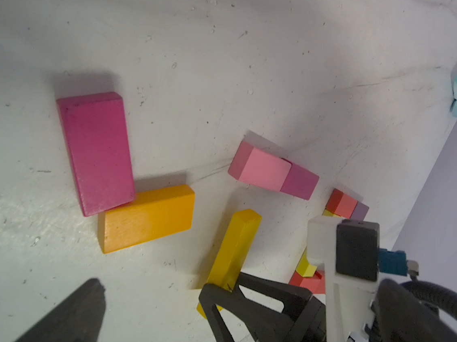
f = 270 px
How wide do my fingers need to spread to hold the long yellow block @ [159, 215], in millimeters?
about 32 mm

